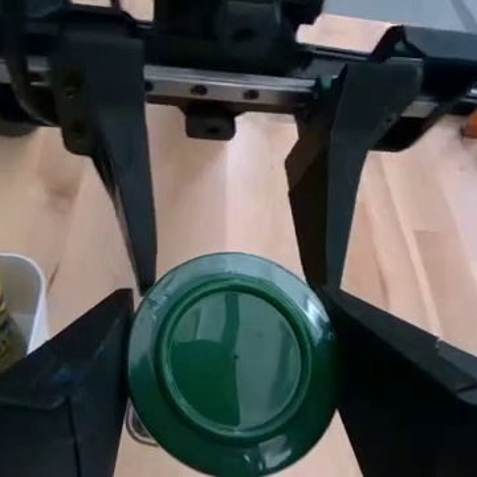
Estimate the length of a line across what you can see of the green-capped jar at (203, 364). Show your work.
Real size ≈ 4.2 cm
Edge pixels: (129, 364), (335, 364)
Apparent size = 335 − 129 = 206 px
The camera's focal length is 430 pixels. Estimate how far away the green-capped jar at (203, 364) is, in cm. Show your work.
Distance from the camera = focal length × real size / apparent size = 430 × 4.2 / 206 = 8.8 cm
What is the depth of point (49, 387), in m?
0.061
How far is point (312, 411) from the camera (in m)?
0.083
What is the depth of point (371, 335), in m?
0.078
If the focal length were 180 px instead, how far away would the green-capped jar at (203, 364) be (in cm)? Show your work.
Distance from the camera = focal length × real size / apparent size = 180 × 4.2 / 206 = 3.7 cm
